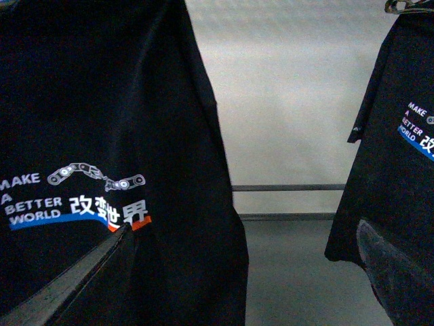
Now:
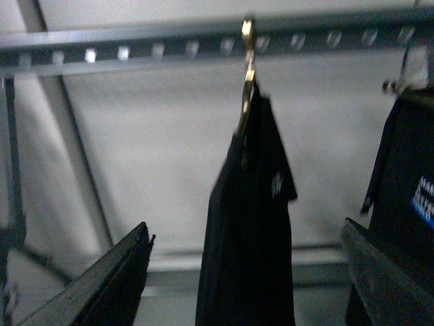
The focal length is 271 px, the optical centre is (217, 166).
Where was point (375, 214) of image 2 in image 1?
[362, 148]
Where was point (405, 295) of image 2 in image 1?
on the gripper
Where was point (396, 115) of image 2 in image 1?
[393, 37]
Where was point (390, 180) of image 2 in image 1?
[380, 107]
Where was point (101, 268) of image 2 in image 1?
on the gripper
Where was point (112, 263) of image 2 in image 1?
on the gripper
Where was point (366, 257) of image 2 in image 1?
on the gripper
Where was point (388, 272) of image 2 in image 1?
on the gripper
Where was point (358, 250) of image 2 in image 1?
on the gripper
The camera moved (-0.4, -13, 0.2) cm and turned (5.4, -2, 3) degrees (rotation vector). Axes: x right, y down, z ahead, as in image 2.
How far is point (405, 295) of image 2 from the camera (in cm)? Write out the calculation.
Match in image 1: it moves with the camera, so can't triangulate
Depth ≈ 6.9 cm
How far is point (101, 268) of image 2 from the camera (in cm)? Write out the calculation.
Match in image 1: it moves with the camera, so can't triangulate
Depth ≈ 7.3 cm
